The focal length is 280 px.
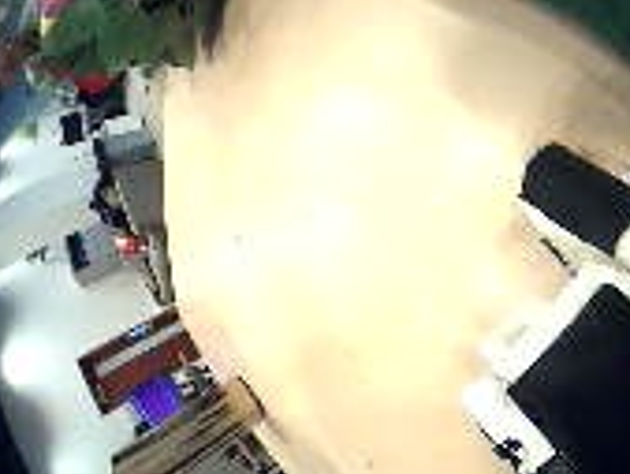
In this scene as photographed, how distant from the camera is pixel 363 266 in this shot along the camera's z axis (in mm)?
149

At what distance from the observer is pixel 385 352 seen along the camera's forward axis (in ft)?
0.506

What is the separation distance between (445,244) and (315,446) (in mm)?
365

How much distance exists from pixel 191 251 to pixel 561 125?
447 mm

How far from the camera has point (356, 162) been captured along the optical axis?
0.133 metres

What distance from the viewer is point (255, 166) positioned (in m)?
0.205

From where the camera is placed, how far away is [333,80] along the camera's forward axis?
0.424 ft

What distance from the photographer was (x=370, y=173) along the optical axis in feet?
0.420

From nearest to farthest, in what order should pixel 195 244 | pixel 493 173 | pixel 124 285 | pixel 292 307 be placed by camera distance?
pixel 493 173 < pixel 292 307 < pixel 195 244 < pixel 124 285

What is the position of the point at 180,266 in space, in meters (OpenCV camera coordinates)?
(-0.267, 0.051, 0.542)

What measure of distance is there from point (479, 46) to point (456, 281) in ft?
0.295

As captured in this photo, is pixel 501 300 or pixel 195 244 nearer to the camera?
pixel 501 300

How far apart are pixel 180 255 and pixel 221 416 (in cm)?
29.0

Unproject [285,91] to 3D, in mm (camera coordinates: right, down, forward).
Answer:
(-19, -84, 158)

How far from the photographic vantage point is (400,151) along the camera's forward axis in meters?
0.113

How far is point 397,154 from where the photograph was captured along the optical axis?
114mm

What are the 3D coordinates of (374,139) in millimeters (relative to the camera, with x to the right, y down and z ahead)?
(25, -43, 121)

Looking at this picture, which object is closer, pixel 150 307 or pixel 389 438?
pixel 389 438

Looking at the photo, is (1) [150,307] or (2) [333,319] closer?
(2) [333,319]

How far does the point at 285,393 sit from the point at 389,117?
335mm

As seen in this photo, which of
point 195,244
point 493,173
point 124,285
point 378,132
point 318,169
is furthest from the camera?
point 124,285

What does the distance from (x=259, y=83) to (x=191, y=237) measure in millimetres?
278

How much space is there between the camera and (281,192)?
189 millimetres
